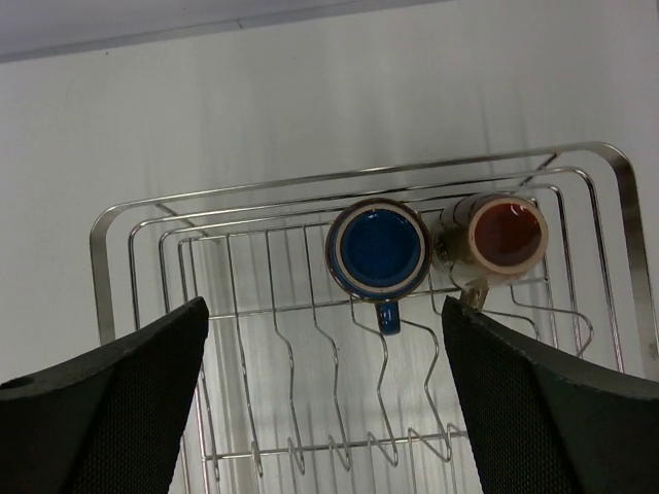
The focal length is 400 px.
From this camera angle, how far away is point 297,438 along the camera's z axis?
331 mm

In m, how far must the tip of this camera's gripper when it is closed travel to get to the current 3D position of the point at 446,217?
0.15

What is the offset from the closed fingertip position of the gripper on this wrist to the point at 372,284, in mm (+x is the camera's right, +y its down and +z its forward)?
(27, -1, 75)

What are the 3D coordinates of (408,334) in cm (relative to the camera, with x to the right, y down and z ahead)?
(6.6, 7.1, 32.7)

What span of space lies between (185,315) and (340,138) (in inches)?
9.45

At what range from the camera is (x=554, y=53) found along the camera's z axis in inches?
12.75

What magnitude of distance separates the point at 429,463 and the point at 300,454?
0.11 metres

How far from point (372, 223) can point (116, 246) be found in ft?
0.77

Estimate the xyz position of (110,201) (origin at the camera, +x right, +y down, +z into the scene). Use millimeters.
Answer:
(-186, -40, 342)

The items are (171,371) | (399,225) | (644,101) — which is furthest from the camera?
(644,101)

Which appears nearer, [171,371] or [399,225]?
[171,371]

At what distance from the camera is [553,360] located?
86mm

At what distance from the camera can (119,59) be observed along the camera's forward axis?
1.126ft

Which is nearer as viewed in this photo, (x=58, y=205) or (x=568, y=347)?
(x=568, y=347)

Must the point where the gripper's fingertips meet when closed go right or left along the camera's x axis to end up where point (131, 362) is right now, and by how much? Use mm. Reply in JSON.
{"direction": "left", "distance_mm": 43}

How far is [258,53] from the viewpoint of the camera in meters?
0.34

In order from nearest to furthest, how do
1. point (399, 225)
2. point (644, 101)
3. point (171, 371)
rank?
point (171, 371) < point (399, 225) < point (644, 101)

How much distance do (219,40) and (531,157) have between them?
0.28m

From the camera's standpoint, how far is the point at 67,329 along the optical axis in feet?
1.12

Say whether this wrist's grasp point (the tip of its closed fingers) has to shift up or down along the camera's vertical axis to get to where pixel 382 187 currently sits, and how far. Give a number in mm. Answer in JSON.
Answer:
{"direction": "up", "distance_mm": 70}

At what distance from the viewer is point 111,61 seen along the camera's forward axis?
344mm

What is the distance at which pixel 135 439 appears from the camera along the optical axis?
0.305ft

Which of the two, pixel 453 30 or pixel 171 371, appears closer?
pixel 171 371

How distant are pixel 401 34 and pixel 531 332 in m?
0.27

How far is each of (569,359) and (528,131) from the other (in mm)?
286

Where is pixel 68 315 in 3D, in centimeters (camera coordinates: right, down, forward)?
(-22.3, 5.8, 34.3)

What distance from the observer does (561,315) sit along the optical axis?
322mm
